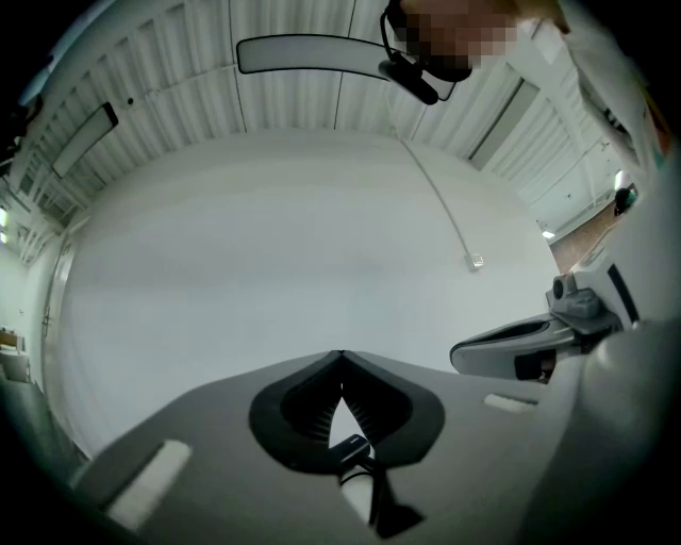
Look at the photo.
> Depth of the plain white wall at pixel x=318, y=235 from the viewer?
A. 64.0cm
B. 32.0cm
A
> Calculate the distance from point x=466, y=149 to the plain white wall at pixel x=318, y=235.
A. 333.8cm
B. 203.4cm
B
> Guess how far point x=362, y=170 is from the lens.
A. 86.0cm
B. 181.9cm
A
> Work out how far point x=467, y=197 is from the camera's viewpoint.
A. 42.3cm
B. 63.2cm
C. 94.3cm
C
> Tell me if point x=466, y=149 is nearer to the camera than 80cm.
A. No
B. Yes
A
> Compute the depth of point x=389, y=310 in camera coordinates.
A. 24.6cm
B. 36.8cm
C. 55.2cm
C
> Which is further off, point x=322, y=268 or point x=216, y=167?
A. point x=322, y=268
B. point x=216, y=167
B
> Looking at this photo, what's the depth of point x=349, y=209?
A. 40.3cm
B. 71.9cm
B
